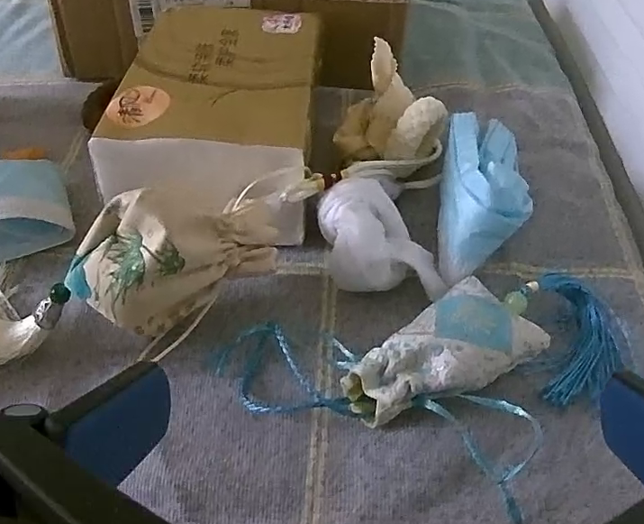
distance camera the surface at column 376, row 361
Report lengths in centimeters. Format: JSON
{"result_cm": 23.9}
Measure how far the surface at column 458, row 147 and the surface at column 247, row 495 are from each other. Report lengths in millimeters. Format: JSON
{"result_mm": 174}
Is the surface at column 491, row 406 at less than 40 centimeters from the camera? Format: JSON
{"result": true}
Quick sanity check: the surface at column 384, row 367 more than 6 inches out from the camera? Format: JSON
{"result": true}
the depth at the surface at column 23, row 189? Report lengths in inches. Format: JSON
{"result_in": 12.0}
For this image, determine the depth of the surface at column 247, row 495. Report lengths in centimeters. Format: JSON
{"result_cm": 22.9}
